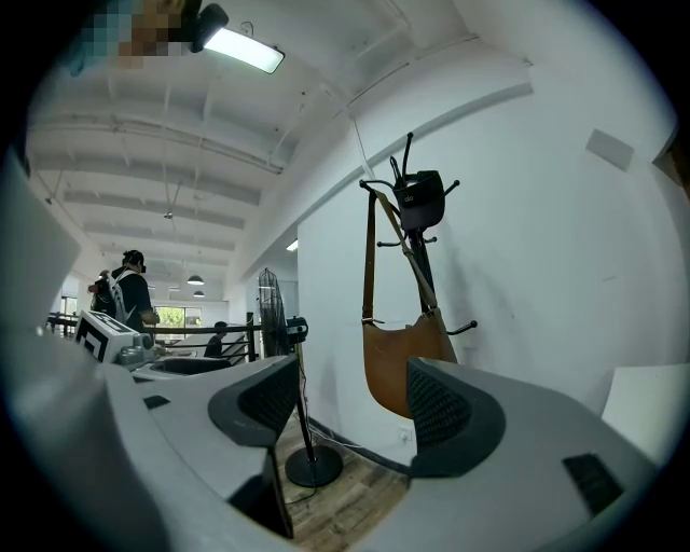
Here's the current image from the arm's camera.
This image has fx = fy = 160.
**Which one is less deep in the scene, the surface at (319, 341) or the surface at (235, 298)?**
surface at (319, 341)

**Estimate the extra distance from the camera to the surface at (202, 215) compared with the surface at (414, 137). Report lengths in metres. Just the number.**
2.10

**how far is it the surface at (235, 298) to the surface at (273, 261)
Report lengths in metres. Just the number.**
2.34

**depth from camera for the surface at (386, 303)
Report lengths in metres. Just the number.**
0.91

